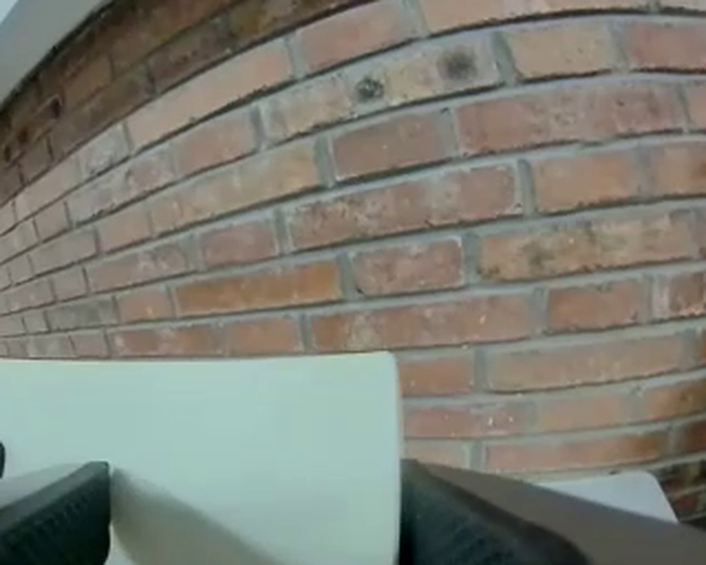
### Quick one: depth of the spot at (298, 7)? (Unit: cm)
Approximately 29.1 centimetres.

### Give the 3D distance separating the spot at (305, 325) and the spot at (413, 34). (Unit: cm)
Approximately 31.8 centimetres.

### What's the distance from my viewpoint to the spot at (305, 325)? (Unit: cm)
Approximately 37.7 centimetres.

### How far does the spot at (188, 329) lie from the point of view of this shot? (Unit: cm)
Approximately 41.1 centimetres.

### Is it the spot at (234, 261) or the spot at (413, 34) that's closer to the camera?
The spot at (413, 34).

### How far back from the lens is the spot at (298, 43)? (Unit: cm)
Approximately 30.1 centimetres.

### What distance separates the spot at (316, 215) from the camera? (Unit: cm)
Approximately 34.5 centimetres.

